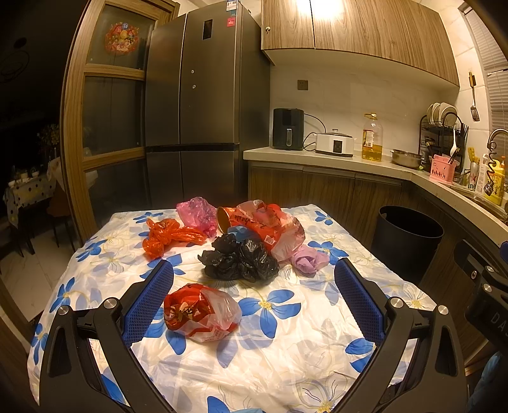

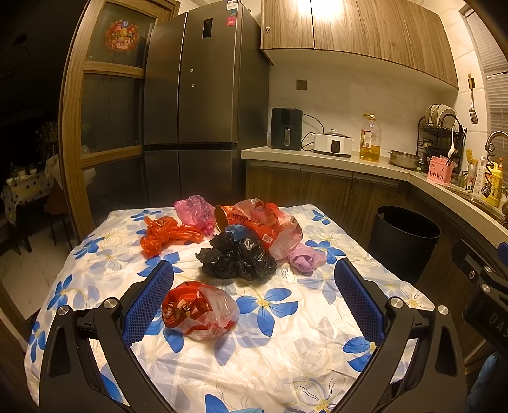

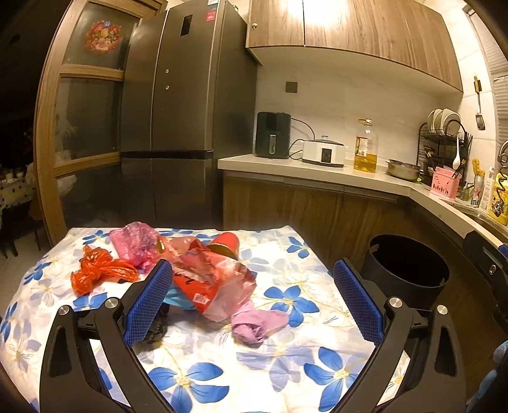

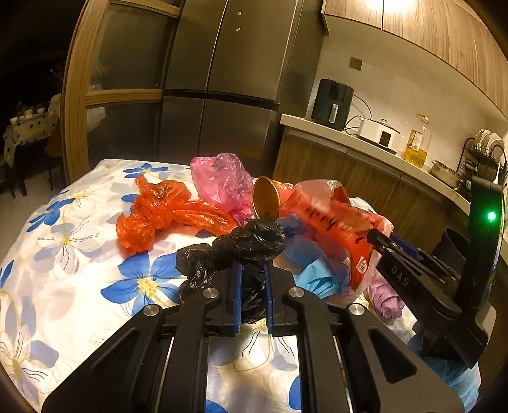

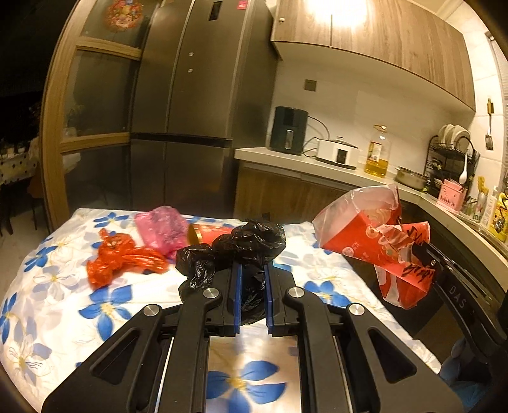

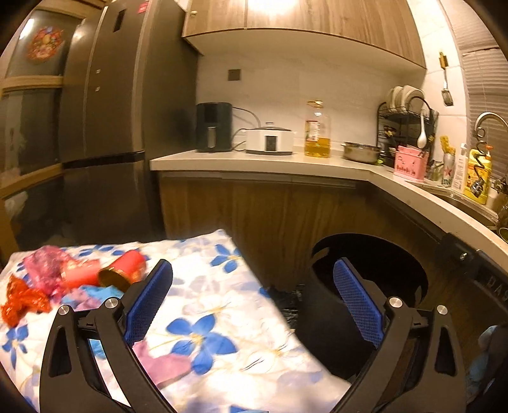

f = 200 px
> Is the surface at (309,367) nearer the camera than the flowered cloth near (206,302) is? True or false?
True
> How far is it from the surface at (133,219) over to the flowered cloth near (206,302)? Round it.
70 cm
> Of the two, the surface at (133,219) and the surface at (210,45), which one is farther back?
The surface at (210,45)
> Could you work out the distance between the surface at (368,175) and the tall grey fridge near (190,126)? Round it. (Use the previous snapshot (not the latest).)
98 cm
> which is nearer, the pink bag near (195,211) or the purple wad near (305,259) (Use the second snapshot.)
The purple wad
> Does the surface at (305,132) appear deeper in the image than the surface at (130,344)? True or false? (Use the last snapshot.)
True
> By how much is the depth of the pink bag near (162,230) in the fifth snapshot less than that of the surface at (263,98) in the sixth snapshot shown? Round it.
84 cm
